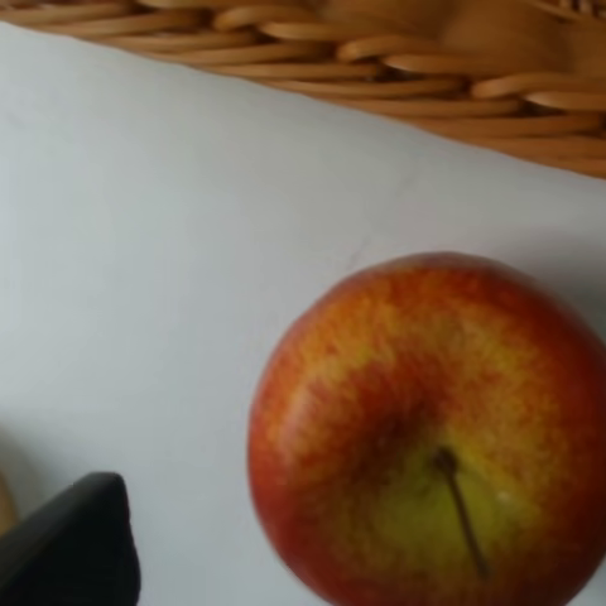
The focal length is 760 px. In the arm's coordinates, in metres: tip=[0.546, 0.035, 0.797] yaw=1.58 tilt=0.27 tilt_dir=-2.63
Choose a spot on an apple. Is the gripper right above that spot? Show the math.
Apple: pixel (441, 429)
Going straight down, the gripper lands at: (433, 466)
Gap right in the picture ≈ 0.001 m
Gap up in the picture ≈ 0.006 m
Picture right, in the arm's axes = (cos(yaw), sin(yaw)) = (cos(1.58), sin(1.58)) = (-0.009, 1.000)
Picture up, in the arm's axes = (-sin(yaw), cos(yaw)) = (-1.000, -0.009)
Move = gap right * picture right + gap up * picture up = 0.001 * (-0.009, 1.000) + 0.006 * (-1.000, -0.009) = (-0.006, 0.001) m
Target = tip + move = (0.546, 0.035) + (-0.006, 0.001) = (0.540, 0.036) m
Distance to move = sqrt((-0.006)^2 + 0.001^2) = 0.006 m
Lined up (within 0.02 m)? 0.006 < 0.02, so yes
